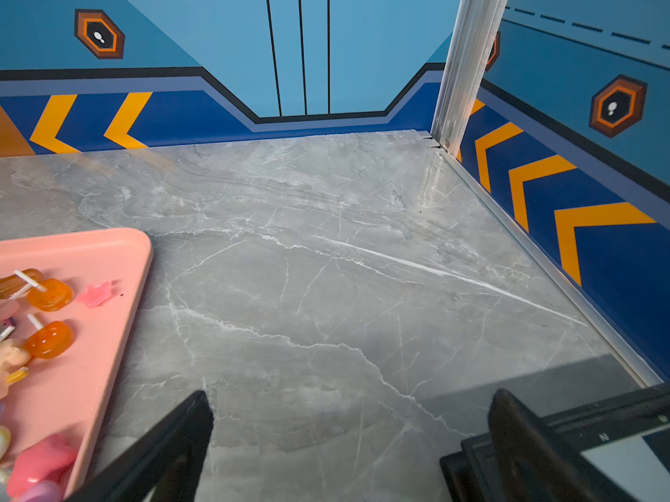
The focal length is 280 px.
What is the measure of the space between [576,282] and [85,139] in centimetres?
63.1

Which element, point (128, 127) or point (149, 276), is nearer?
point (149, 276)

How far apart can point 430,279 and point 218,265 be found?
18.2 centimetres

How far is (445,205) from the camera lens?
0.308 meters

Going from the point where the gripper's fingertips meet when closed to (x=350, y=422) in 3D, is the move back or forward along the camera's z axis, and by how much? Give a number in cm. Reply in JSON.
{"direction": "forward", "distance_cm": 7.1}

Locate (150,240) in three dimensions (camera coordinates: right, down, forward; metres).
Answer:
(-0.154, -0.009, 0.245)

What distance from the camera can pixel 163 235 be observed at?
0.272 m

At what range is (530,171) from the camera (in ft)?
1.082

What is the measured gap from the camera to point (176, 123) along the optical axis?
0.400 m

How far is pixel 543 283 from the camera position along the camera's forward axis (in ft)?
0.776

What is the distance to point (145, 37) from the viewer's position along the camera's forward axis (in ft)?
1.092

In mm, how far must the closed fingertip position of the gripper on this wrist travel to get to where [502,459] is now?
50

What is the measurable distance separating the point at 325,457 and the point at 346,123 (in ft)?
1.348

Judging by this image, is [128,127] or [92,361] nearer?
[92,361]

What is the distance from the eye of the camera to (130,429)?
16.6 cm

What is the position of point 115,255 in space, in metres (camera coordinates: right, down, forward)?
(-0.185, 0.003, 0.249)

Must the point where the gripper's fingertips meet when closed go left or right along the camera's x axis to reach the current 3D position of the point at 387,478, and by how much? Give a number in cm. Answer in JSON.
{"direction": "right", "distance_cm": 2.2}

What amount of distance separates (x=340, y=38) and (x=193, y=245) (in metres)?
0.308

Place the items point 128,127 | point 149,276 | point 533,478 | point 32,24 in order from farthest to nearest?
1. point 128,127
2. point 32,24
3. point 149,276
4. point 533,478

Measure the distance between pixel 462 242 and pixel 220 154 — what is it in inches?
12.33

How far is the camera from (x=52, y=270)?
238mm

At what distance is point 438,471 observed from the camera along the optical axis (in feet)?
0.497

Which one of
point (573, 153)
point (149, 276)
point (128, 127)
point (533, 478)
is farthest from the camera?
point (128, 127)

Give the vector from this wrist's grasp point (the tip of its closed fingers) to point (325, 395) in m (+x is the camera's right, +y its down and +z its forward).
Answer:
(-0.011, 0.035, 0.081)

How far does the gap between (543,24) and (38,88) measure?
581 mm

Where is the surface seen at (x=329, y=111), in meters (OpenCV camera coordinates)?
(-0.007, -0.199, 0.426)
